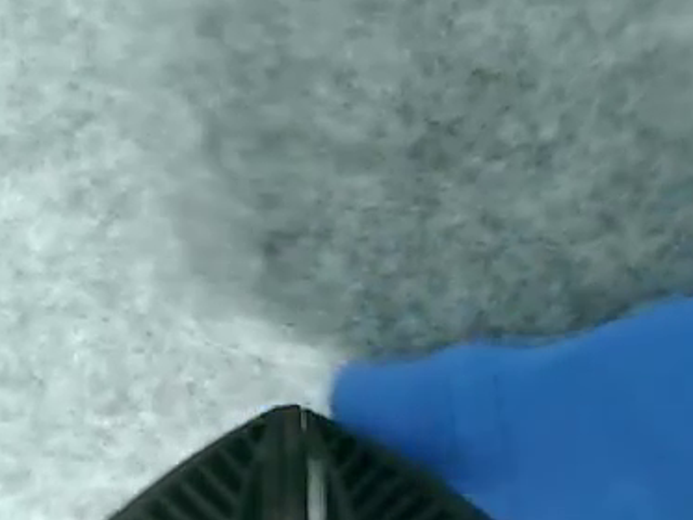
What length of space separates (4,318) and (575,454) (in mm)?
94

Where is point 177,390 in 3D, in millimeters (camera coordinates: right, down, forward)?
(-29, 22, 143)

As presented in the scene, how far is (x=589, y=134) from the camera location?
0.130 m

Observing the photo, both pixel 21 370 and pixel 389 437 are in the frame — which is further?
pixel 21 370

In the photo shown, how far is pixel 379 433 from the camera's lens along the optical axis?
4.58 inches

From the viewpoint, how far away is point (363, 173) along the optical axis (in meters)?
0.132

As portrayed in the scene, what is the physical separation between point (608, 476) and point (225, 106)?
77 millimetres

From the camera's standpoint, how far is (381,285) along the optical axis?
13.7cm

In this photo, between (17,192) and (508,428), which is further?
(17,192)

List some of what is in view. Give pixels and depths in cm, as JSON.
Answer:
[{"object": "blue shirt", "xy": [636, 435], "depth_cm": 11.0}]

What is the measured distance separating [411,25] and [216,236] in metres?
0.045

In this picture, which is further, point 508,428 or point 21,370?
point 21,370

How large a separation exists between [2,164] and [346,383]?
0.065m

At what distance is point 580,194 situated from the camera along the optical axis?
5.19 inches

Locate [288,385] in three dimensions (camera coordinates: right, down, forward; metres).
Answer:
(-0.010, 0.021, 0.142)

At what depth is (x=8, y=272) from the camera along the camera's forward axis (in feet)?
0.454

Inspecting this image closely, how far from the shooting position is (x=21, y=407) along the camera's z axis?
14.4 centimetres

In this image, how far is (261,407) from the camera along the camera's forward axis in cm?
14.3
